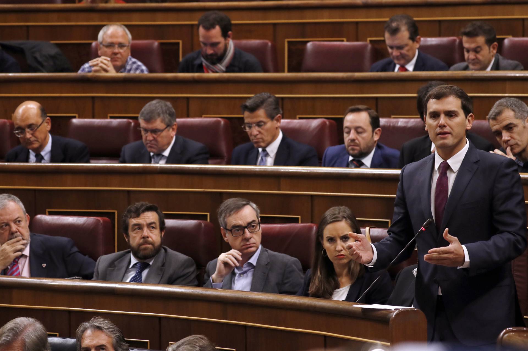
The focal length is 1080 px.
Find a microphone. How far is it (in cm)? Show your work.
Pixel: (398, 255)
Edge pixels: (356, 301), (431, 219)
Apparent size = sqrt((431 - 356)**2 + (301 - 219)**2) = 111 px
Actual size ~ 35.1 cm
Depth = focal length * actual size / apparent size = 1080 * 35.1 / 111 = 341.5 cm
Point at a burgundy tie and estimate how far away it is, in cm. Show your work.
Pixel: (441, 193)
Edge pixels: (437, 230), (444, 161)
Apparent size = sqrt((444 - 437)**2 + (230 - 161)**2) = 69 px
Actual size ~ 22.7 cm
Depth = focal length * actual size / apparent size = 1080 * 22.7 / 69 = 355.3 cm
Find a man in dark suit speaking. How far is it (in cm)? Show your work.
Pixel: (459, 228)
Edge pixels: (446, 85), (467, 344)
Apparent size = sqrt((467 - 446)**2 + (344 - 85)**2) = 260 px
Actual size ~ 84.0 cm
Depth = focal length * actual size / apparent size = 1080 * 84.0 / 260 = 348.9 cm
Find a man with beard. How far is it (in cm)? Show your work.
Pixel: (146, 253)
Edge pixels: (122, 228), (195, 285)
Apparent size = sqrt((195 - 122)**2 + (285 - 228)**2) = 93 px
Actual size ~ 39.1 cm
Depth = focal length * actual size / apparent size = 1080 * 39.1 / 93 = 454.1 cm
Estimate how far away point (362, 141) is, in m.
5.015
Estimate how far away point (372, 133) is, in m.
5.027
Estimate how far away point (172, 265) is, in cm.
450.5
